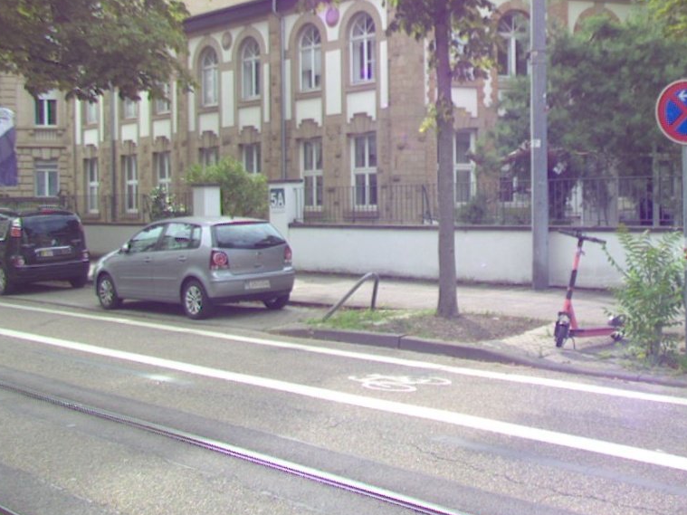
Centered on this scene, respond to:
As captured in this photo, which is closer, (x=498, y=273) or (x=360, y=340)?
(x=360, y=340)

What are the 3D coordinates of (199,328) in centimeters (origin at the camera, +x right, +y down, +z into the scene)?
(-195, 93, 1283)

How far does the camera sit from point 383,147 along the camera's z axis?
84.9 ft

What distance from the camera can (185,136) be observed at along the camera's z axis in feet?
109

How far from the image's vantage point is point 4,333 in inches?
477

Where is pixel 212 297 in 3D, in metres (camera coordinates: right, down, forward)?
(-1.83, 0.53, 13.08)

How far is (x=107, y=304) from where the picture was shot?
15.2 meters

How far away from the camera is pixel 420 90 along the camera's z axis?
25.1 metres

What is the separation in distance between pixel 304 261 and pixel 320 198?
38.8 feet

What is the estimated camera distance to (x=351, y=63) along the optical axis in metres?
27.0

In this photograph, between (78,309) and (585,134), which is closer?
(78,309)

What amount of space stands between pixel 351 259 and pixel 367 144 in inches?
367

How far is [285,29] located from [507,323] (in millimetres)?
20393

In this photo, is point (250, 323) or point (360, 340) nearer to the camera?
point (360, 340)

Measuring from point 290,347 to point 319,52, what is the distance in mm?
19301

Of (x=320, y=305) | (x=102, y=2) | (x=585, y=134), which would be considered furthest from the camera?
(x=102, y=2)

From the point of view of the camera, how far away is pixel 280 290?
13676 millimetres

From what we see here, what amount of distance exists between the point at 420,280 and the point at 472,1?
7.14 m

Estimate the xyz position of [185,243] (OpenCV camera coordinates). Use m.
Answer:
(-2.33, -0.23, 13.86)

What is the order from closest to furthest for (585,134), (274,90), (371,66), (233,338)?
(233,338) < (585,134) < (371,66) < (274,90)

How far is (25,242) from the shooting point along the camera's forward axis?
18005 mm

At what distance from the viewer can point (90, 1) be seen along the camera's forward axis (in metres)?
20.7

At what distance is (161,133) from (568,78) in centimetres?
1928
